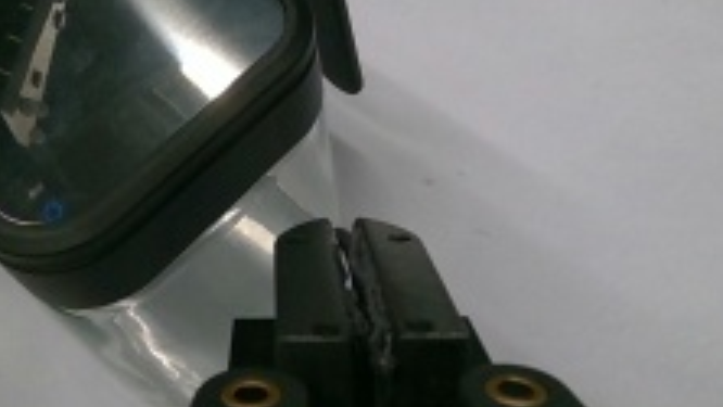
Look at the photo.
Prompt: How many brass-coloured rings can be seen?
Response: Two

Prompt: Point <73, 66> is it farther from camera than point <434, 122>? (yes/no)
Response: no

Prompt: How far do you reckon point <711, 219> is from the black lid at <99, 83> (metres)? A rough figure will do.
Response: 0.16

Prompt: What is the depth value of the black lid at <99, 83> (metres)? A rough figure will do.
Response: 0.12

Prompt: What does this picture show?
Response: A black robot gripper with its jaws almost closed is in front of a clear container with a black-rimmed lid on a white surface.

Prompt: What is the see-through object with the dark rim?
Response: A clear container with a lid

